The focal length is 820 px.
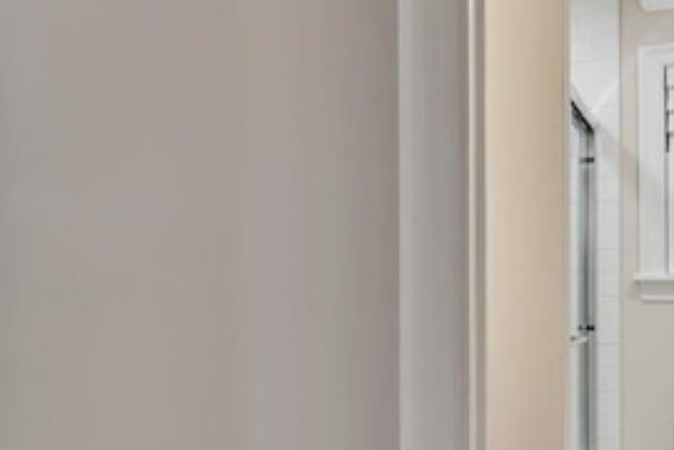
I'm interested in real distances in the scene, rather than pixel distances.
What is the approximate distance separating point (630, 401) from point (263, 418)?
2838 mm

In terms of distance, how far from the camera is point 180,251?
1.33 m

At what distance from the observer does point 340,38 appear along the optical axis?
4.13 ft

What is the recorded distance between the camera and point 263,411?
1.26 m

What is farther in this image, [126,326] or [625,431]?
[625,431]

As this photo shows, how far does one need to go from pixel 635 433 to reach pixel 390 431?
9.31 ft

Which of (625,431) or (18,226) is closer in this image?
(18,226)

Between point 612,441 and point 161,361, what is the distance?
2.88 m

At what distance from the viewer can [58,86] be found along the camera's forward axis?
1.44 meters

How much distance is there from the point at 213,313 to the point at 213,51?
0.42m

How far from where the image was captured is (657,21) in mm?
3848

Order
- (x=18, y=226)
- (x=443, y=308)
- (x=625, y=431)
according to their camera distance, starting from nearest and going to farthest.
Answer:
(x=443, y=308)
(x=18, y=226)
(x=625, y=431)

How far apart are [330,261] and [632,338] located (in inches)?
111

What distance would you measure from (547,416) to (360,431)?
51.5 inches

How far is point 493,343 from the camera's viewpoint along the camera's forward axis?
247 centimetres

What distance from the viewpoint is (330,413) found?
48.2 inches

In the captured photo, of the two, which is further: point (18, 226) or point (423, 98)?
point (18, 226)

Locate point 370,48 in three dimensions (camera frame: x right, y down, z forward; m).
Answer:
(0.04, -0.25, 1.24)

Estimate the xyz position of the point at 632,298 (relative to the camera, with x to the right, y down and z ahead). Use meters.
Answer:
(1.19, 0.32, 3.76)

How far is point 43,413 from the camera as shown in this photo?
55.8 inches

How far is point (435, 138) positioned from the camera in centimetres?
119

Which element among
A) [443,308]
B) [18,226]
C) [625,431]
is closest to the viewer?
[443,308]

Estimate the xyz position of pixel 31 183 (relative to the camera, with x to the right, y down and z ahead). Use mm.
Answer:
(-569, -80, 1453)
